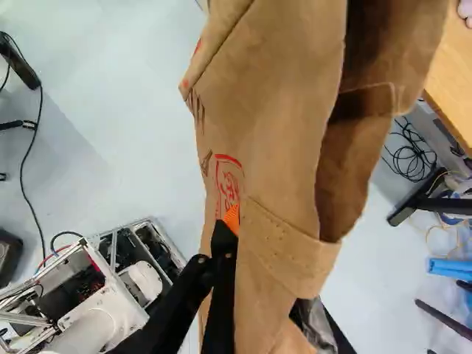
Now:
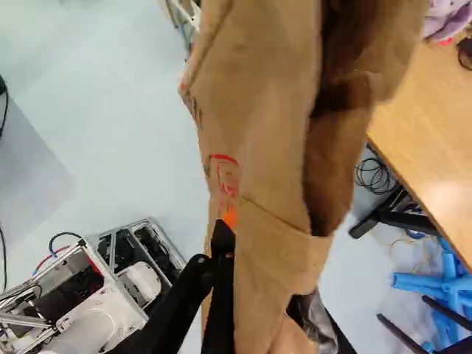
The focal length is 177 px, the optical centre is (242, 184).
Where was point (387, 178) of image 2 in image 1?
[423, 166]
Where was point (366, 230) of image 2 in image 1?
[404, 217]
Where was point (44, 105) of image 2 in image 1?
[82, 100]
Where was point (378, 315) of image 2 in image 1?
[416, 300]
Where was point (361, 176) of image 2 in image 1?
[397, 164]
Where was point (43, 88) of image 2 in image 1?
[80, 83]
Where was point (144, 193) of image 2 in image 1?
[185, 186]
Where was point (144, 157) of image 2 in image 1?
[185, 150]
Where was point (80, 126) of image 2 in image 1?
[119, 121]
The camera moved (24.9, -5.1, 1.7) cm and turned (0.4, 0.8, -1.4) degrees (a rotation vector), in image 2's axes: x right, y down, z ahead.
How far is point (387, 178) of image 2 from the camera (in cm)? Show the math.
Same point in image 1: (423, 166)
Lens distortion: too large to triangulate
Estimated depth: about 124.4 cm
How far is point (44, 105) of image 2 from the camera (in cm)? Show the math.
Same point in image 1: (82, 100)
Lens distortion: too large to triangulate
Estimated depth: about 115.8 cm
